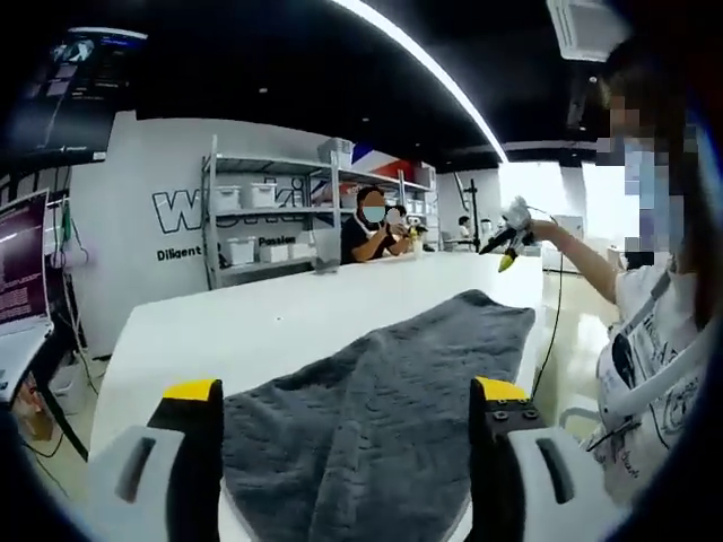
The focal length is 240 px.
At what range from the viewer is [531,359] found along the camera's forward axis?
31.0cm

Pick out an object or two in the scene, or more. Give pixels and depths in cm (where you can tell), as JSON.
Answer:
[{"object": "seated person", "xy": [367, 232]}, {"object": "white table", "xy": [282, 316], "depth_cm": 64.6}, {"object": "grey towel", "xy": [384, 395], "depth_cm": 28.6}, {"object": "metal shelving rack", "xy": [266, 210], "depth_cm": 216.1}, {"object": "laptop", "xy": [23, 282]}]

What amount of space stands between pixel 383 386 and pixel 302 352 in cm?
19.0

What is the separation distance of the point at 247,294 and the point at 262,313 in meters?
0.298

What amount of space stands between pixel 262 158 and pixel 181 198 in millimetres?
1023

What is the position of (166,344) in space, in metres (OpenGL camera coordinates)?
(-0.454, -0.175, -0.427)

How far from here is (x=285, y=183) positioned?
9.816ft

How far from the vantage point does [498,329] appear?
0.436 m

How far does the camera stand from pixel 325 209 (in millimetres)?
2740

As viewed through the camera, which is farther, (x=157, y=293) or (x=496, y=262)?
(x=157, y=293)

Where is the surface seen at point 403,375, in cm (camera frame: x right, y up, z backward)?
(7.6, -15.5, -33.2)

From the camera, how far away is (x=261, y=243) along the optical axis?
282.9 cm

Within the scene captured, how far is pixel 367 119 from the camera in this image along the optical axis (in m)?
3.167

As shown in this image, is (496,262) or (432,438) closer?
(432,438)

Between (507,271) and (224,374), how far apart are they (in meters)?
1.244

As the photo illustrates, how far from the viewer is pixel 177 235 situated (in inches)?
80.84

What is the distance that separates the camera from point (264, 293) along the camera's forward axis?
934mm

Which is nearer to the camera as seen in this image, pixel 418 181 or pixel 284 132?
pixel 284 132
